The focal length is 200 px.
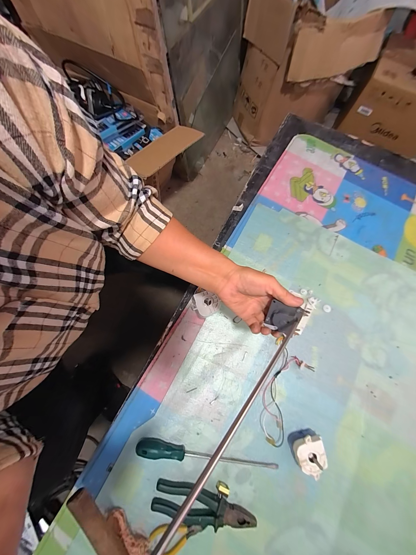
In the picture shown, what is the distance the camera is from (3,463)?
0.683 feet

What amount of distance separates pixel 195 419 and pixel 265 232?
49.7 centimetres

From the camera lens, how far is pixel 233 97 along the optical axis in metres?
1.063

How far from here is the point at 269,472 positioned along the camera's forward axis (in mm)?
414

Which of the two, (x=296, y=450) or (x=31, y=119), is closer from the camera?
(x=31, y=119)

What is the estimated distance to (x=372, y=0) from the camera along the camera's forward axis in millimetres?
663

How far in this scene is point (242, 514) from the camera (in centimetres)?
38.2

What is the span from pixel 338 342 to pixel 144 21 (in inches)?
35.95

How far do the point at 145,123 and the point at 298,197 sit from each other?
23.75 inches

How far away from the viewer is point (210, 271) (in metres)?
0.316

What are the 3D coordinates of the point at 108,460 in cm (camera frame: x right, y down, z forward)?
(-20.0, 36.8, 41.3)

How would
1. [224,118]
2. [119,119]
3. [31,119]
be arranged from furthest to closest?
[224,118] → [119,119] → [31,119]

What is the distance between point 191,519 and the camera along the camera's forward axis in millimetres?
376

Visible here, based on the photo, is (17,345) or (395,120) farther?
(395,120)

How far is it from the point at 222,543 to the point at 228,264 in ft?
1.686

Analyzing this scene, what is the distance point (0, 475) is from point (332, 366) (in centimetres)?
57.2

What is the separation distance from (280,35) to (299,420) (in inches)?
45.07

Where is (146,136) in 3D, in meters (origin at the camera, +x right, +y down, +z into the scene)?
(-0.217, -0.498, 0.722)

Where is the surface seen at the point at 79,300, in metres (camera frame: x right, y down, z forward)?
(-0.182, 0.033, 0.291)

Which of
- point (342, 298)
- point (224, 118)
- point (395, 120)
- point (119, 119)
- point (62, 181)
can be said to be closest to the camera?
point (62, 181)

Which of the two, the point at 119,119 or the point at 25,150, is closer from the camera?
the point at 25,150

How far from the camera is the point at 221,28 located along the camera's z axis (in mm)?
774

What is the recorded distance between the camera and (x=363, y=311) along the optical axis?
0.524 metres
